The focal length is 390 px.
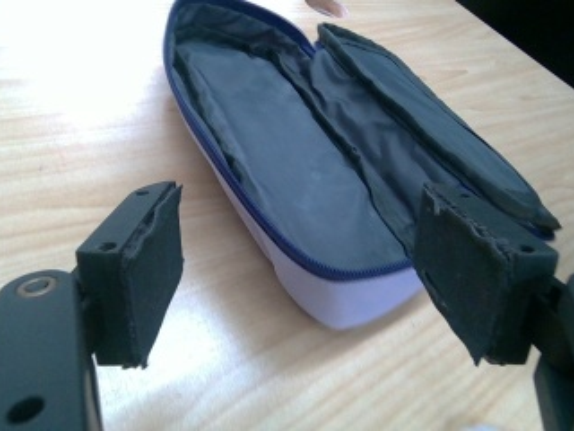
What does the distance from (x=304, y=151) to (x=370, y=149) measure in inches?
1.83

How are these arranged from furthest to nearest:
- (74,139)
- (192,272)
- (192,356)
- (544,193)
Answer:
(544,193)
(74,139)
(192,272)
(192,356)

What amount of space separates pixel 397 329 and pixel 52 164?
195mm

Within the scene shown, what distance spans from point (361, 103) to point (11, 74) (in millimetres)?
220

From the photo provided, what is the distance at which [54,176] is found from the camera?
0.19 meters

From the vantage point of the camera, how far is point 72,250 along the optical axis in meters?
0.17

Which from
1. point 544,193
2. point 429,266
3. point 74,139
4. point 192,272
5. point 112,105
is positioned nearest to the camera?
point 429,266

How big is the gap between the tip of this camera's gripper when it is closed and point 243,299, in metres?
0.08

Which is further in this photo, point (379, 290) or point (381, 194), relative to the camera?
point (381, 194)

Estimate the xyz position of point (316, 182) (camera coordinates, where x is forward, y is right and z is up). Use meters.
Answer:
(0.229, 0.017, 0.020)

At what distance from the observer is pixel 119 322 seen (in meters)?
0.07

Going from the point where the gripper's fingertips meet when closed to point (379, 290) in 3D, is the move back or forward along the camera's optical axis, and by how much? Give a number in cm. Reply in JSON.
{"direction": "forward", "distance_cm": 5.5}

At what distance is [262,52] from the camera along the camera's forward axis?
29.3cm

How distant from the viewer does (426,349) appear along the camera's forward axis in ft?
0.64

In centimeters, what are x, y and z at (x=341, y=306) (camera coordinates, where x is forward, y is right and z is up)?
(16.5, 2.3, -3.8)

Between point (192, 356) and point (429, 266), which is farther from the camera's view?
point (192, 356)

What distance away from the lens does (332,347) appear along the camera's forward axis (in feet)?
0.59

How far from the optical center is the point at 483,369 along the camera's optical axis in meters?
0.20

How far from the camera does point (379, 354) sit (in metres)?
0.19

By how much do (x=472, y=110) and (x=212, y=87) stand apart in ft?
0.82

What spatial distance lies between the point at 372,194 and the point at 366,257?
48 millimetres

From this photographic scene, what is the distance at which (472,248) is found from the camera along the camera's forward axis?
8.3cm

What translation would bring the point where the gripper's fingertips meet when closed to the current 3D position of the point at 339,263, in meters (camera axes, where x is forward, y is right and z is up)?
(0.083, 0.020, -0.022)

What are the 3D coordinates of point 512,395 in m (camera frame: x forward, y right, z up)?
(0.194, 0.111, -0.089)

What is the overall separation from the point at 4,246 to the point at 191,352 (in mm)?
93

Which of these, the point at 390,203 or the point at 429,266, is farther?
the point at 390,203

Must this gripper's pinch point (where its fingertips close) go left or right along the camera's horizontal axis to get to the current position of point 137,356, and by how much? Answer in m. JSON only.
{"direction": "left", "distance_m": 0.034}
